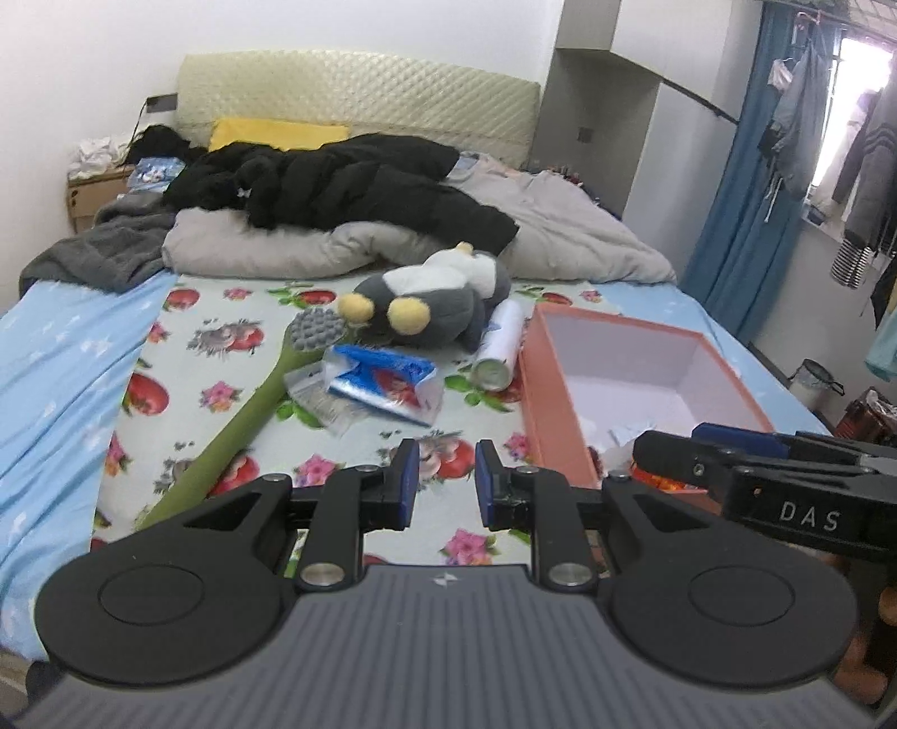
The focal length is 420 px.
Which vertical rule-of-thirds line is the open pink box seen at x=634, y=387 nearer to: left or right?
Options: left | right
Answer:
right
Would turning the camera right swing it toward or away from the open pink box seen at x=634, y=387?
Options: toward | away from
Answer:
toward
